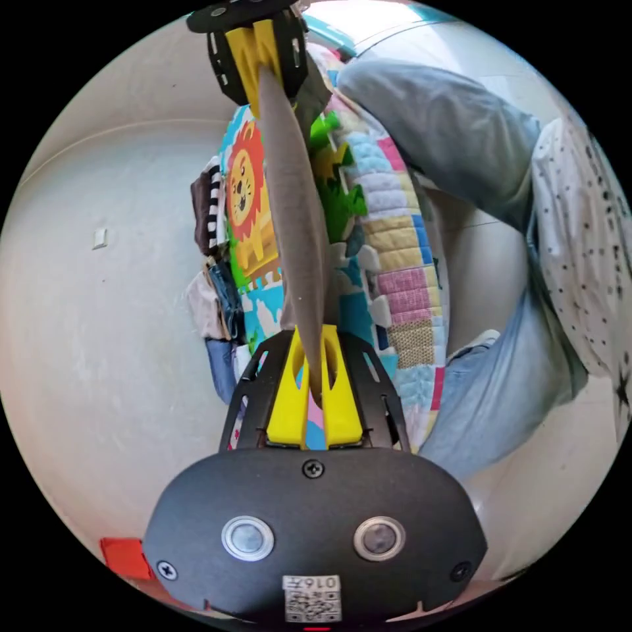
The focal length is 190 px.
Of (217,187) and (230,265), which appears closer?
(217,187)

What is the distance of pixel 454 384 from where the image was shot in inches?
13.49

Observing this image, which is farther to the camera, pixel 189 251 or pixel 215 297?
pixel 189 251

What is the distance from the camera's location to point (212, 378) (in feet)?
3.38

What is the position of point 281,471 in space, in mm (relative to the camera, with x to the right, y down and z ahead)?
(-11, 44, 44)

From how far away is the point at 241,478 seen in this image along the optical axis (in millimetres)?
41

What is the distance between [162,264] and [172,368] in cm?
62.0

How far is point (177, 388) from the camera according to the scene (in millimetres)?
888

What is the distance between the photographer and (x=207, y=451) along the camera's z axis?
95.2cm

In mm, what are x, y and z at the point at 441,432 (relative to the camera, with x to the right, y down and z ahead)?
(228, 202, 265)

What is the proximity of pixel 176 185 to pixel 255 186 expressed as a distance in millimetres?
1054

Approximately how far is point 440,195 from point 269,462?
0.98 metres

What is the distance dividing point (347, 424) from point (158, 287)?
124.2cm

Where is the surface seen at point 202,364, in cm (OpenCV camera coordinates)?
(-72.2, 25.2, 100.2)

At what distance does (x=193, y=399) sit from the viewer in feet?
3.10

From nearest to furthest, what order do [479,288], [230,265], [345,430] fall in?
[345,430] → [479,288] → [230,265]

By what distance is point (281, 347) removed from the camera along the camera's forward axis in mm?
100

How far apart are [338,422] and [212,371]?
3.851 feet

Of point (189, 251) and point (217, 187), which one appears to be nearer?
point (217, 187)

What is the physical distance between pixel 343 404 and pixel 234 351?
0.86m

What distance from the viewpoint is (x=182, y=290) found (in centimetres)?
92.6

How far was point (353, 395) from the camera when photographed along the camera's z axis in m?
0.07

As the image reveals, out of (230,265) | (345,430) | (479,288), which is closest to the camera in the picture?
(345,430)
